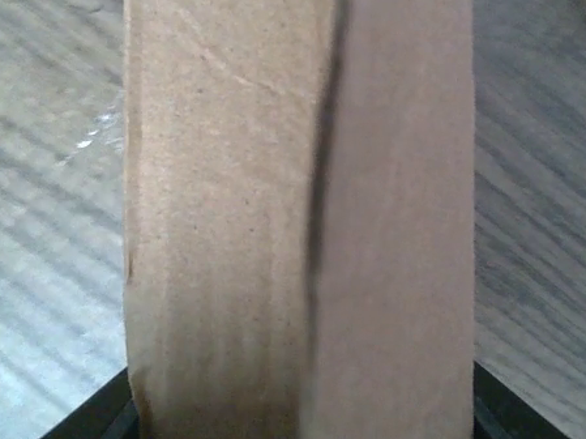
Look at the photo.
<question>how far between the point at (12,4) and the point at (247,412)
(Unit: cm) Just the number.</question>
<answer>16.2</answer>
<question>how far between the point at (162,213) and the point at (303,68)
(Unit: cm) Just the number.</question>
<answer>2.6</answer>
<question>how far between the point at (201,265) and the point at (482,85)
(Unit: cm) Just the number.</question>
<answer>13.5</answer>
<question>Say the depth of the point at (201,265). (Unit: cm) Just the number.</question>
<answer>6.5</answer>
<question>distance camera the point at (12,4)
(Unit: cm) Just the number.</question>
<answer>16.4</answer>
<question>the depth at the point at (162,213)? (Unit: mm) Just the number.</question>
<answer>66</answer>
